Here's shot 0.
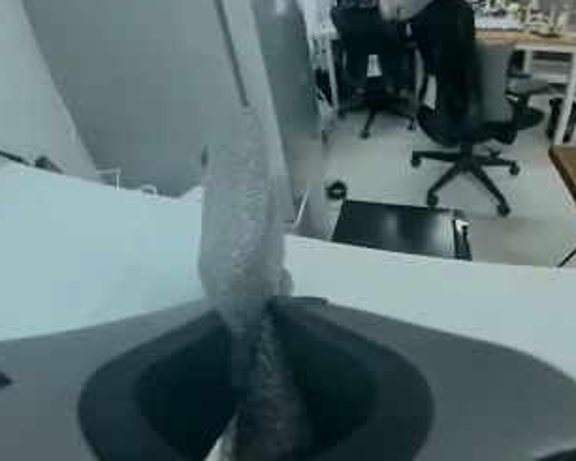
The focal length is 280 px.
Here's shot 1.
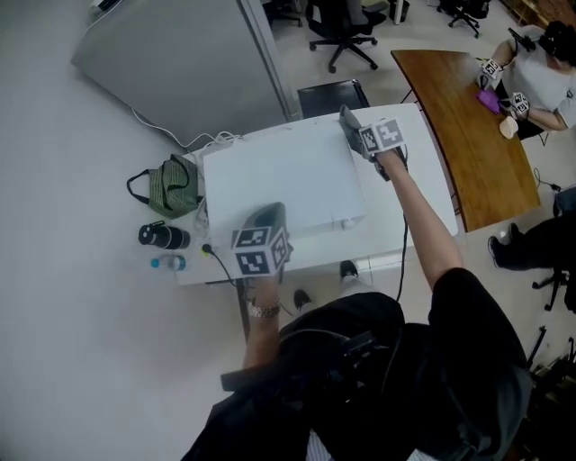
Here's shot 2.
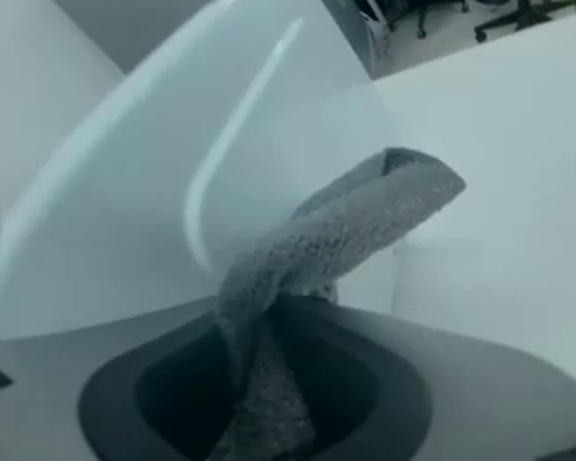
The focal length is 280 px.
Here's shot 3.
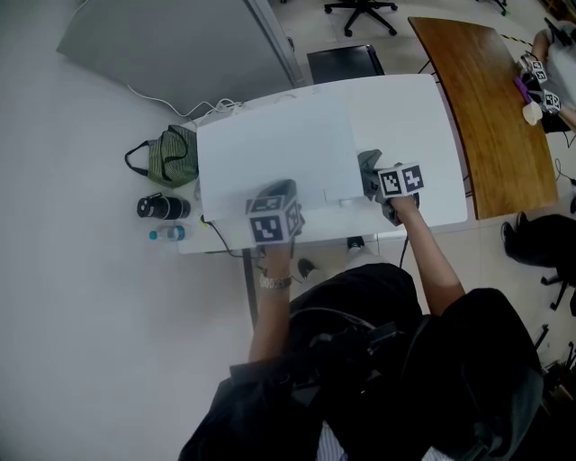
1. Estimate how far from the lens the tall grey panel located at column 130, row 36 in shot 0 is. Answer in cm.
About 38.0 cm.
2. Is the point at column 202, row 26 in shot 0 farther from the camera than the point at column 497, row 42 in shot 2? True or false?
True.
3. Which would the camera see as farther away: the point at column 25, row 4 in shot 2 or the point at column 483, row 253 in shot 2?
The point at column 25, row 4 in shot 2.
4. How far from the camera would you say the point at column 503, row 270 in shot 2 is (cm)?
About 21.7 cm.
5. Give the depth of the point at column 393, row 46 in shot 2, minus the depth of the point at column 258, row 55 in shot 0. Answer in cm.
135.7 cm.
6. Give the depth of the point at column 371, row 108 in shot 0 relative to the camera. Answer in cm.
About 218.0 cm.
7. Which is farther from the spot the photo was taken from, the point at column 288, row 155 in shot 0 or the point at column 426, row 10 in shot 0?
The point at column 426, row 10 in shot 0.
